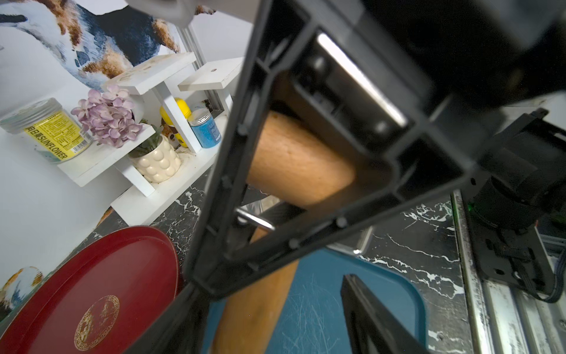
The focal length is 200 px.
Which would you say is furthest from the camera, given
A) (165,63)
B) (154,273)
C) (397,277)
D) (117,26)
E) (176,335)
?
(117,26)

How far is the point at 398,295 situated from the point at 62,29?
76.0cm

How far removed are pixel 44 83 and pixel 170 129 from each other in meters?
0.24

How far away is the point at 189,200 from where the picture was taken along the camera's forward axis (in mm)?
468

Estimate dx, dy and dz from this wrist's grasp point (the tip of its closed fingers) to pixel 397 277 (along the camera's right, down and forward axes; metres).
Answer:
(0.165, 0.083, 0.174)

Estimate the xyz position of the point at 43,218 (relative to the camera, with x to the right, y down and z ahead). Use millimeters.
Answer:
(-490, 90, 413)

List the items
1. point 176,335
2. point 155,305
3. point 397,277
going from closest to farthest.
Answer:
point 176,335 < point 397,277 < point 155,305

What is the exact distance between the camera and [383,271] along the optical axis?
0.914 ft

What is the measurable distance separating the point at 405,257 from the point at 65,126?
2.016ft

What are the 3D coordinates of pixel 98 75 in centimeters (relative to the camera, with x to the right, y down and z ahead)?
(-42.7, -21.9, 47.2)

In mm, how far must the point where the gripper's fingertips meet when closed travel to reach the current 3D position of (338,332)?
219

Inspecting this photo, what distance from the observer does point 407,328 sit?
24.0 centimetres

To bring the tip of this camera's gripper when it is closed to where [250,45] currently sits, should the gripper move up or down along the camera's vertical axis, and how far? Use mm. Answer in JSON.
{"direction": "up", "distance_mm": 79}

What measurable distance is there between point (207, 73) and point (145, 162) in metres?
0.28

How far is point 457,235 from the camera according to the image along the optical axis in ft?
1.00

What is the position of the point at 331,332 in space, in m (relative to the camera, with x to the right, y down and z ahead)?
(0.069, 0.188, 0.249)

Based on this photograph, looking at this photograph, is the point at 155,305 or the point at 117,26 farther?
the point at 117,26

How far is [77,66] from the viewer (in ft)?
1.44

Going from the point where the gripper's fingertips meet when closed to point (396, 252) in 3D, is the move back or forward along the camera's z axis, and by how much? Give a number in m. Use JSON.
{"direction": "forward", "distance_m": 0.205}

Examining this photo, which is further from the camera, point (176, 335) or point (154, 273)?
point (154, 273)

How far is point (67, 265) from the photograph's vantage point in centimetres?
38.3

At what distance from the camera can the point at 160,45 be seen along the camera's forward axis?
587 millimetres

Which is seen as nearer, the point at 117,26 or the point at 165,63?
the point at 165,63

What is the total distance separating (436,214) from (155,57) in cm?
65.7

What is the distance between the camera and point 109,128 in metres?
0.34

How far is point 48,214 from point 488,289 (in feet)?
2.55

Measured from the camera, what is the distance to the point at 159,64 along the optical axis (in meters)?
0.42
